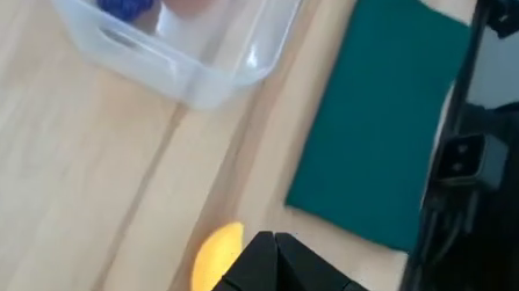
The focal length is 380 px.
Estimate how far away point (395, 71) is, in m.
0.343
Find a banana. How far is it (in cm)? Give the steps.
Position in the image: (215, 264)
Edge pixels: (190, 290), (240, 223)
Span in pixels = sqrt((240 - 190)^2 + (290 - 223)^2) = 84 px
True span ≈ 5.7 cm
Depth = focal length * true span / span in pixels = 380 * 5.7 / 84 = 25.8 cm
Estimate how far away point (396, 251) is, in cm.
33.4
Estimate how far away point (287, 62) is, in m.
0.320
